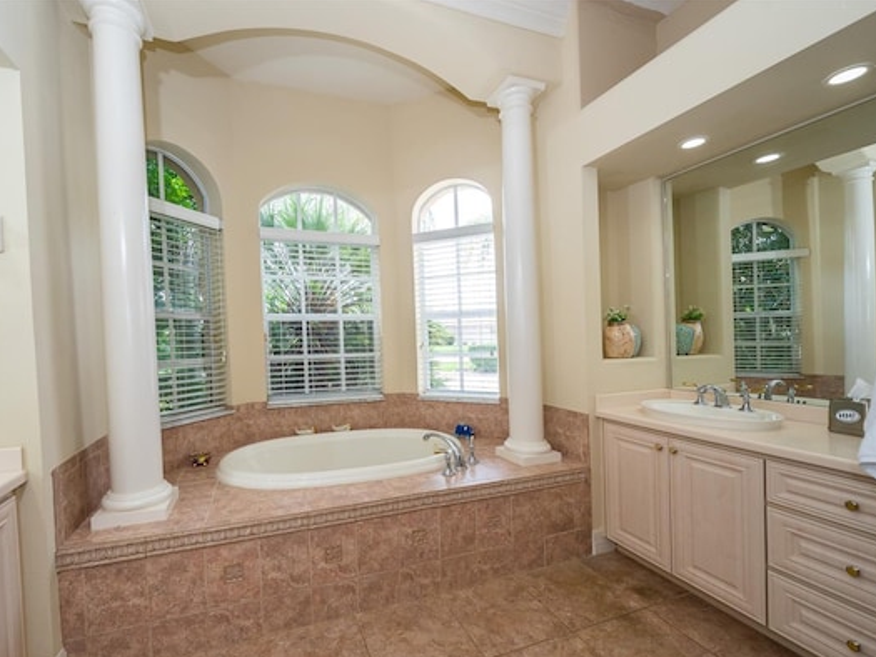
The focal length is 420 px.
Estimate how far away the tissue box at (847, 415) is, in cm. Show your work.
Edges: (827, 415), (866, 415)
Physical size ≈ 15.6 cm
Size in the image = 866 − 827 = 39 px
Distance from the camera = focal length × physical size / size in the image = 420 × 15.6 / 39 = 168.0 cm
